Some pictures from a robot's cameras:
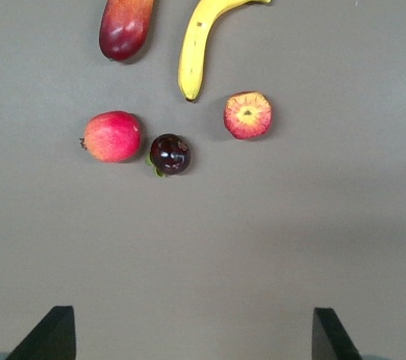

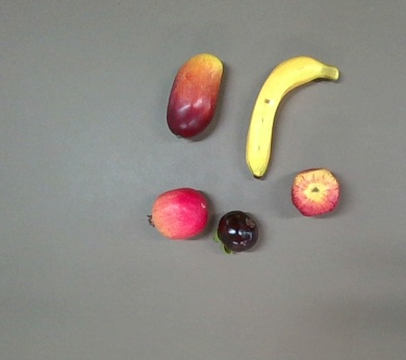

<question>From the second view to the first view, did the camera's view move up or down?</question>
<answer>Down.</answer>
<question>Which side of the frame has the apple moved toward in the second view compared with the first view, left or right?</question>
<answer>Right.</answer>
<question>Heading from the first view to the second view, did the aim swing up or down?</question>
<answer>Up.</answer>
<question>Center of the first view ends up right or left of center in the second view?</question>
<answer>Right.</answer>
